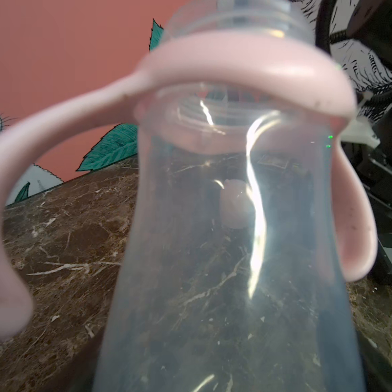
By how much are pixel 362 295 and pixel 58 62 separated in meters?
0.641

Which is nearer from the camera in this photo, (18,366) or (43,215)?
(18,366)

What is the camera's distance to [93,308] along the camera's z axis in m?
0.313

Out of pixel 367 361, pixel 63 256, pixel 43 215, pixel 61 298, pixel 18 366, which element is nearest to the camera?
pixel 367 361

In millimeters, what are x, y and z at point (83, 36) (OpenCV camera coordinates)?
(-216, -292, 467)

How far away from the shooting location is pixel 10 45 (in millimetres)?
406

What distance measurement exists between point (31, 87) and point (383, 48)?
1.730 feet

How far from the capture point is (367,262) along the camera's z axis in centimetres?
7.9

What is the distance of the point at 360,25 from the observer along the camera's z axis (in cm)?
13.7

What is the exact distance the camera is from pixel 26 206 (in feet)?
1.498

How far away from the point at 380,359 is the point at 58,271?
15.34 inches

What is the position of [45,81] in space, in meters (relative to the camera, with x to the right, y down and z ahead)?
(-0.275, -0.200, 0.455)

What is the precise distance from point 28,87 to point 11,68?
0.104 ft

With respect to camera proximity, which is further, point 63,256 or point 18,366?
point 63,256

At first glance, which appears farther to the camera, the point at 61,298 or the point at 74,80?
the point at 74,80

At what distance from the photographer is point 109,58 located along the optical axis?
1.689 ft

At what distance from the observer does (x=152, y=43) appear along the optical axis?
22.30 inches

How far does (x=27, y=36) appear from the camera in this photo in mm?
414

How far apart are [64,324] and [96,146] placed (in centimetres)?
37.8

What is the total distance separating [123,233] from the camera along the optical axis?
1.333ft

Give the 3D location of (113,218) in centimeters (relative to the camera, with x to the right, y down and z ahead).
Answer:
(-14.6, 3.7, 43.4)

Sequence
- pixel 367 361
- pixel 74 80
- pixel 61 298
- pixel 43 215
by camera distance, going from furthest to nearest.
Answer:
pixel 74 80 > pixel 43 215 > pixel 61 298 > pixel 367 361

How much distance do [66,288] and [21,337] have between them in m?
0.062
